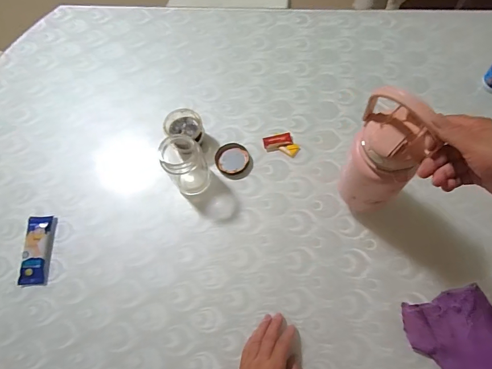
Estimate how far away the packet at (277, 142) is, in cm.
70.7
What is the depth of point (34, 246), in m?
0.622
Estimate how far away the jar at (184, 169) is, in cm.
64.6
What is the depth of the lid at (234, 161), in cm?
69.6
